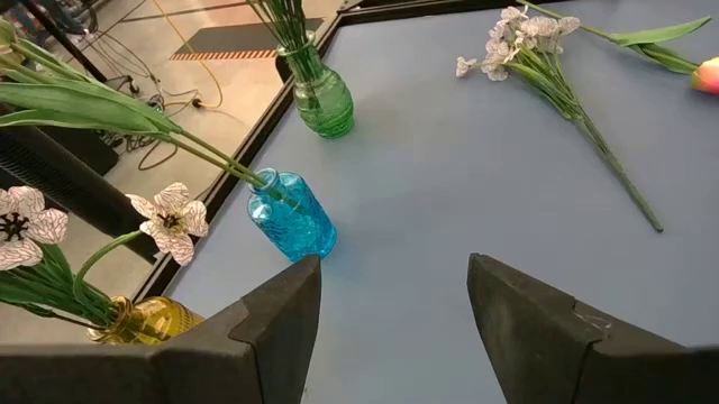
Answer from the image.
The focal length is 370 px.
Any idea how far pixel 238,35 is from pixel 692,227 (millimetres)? 3406 millimetres
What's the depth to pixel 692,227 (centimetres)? 29.6 centimetres
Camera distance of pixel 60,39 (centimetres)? 273.4 centimetres
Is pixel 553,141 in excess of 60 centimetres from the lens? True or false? false
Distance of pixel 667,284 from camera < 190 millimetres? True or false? false
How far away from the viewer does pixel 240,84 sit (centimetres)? 253.1 centimetres
